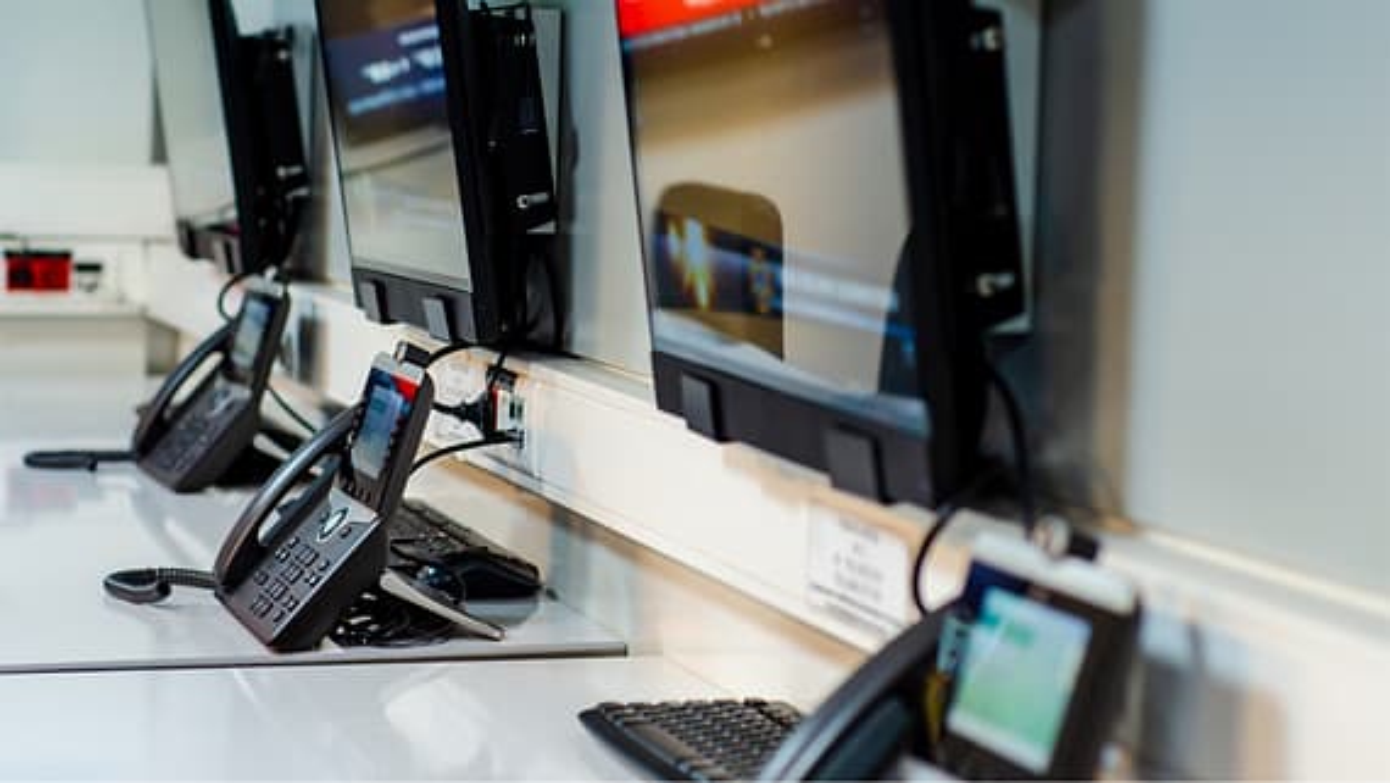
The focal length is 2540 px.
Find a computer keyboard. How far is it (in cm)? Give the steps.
Position in the image: (696, 735)
Edges: (581, 720), (786, 737)
Apparent span = sqrt((786 - 581)**2 + (737 - 720)**2) = 206 px
True span ~ 14.3 cm
Distance = focal length * true span / apparent span = 2540 * 14.3 / 206 = 176.3 cm
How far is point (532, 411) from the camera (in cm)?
219.7
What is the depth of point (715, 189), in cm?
178.9
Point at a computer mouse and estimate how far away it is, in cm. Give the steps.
Position in the image: (493, 574)
Edges: (442, 564), (540, 584)
Apparent span = sqrt((540 - 442)**2 + (584 - 564)**2) = 100 px
True span ~ 8.6 cm
Distance = focal length * true span / apparent span = 2540 * 8.6 / 100 = 218.4 cm
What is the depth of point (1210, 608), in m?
1.50
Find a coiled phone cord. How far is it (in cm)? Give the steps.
Position in the image: (157, 584)
Edges: (103, 586), (215, 579)
Apparent span = sqrt((215 - 103)**2 + (586 - 579)**2) = 112 px
True span ~ 9.5 cm
Distance = focal length * true span / apparent span = 2540 * 9.5 / 112 = 215.4 cm
